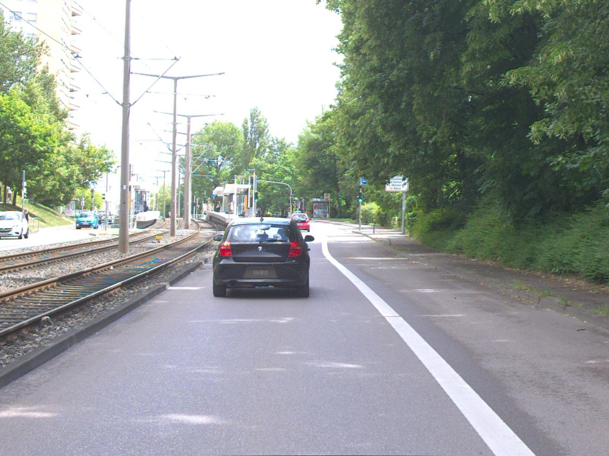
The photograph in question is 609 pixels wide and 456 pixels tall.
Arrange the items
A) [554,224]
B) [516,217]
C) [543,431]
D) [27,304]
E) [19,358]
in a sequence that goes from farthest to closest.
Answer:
1. [516,217]
2. [554,224]
3. [27,304]
4. [19,358]
5. [543,431]

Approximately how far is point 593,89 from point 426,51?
1323cm

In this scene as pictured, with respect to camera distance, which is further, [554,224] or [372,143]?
[372,143]

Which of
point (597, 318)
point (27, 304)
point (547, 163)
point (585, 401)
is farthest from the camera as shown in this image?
point (547, 163)

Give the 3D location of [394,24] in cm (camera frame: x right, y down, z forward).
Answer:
(210, -472, 3026)

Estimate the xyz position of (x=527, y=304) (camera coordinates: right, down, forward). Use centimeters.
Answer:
(373, 127, 2178)

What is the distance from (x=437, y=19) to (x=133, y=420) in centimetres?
2278

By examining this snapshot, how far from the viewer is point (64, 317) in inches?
728

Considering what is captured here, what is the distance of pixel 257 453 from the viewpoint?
8.27 meters

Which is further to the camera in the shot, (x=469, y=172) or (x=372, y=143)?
(x=469, y=172)

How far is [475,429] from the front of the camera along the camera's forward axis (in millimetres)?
9185

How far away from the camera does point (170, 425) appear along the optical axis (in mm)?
9250

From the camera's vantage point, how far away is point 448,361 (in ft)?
43.8

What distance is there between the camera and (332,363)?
13243mm

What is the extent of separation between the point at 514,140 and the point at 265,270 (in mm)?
14654

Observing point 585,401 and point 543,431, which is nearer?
point 543,431

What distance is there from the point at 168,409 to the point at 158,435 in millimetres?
1063

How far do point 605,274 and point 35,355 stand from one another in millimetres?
14206

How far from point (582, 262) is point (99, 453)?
19932 millimetres

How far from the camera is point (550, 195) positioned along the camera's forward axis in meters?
35.1

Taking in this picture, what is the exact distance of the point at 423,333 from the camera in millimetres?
16381

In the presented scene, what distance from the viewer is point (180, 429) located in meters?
9.23

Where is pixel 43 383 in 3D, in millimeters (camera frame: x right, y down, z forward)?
(-2262, 1344, 11360)
